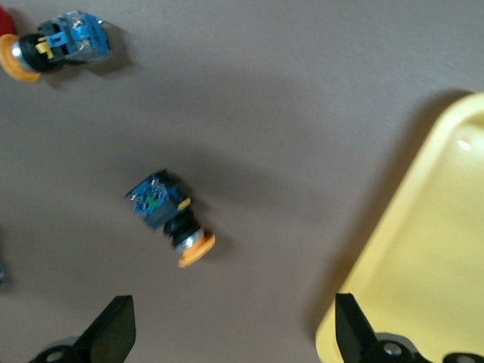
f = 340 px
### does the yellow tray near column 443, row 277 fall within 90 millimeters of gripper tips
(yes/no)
No

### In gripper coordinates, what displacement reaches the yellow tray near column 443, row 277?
175 millimeters right, 44 millimeters down and 129 millimeters forward

